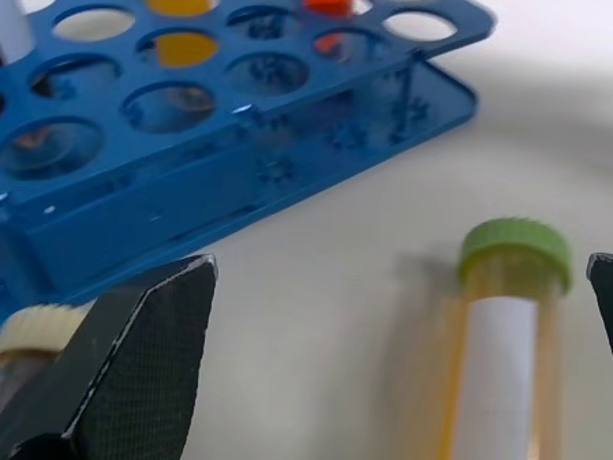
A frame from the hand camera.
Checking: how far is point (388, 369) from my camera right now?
0.157 metres
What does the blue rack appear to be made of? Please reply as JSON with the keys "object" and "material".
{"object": "blue rack", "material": "plastic"}
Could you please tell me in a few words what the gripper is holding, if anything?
Nothing, it appears empty.
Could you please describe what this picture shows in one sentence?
A wrist or gripper camera looks down at a pale surface with a blue rack full of round holes, a green-capped tube with a white label, and a cream-capped item partly hidden by a dark gripper finger.
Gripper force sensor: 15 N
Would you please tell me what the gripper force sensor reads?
The gripper force sensor reads 15 N.
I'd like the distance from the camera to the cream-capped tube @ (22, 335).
0.124 metres
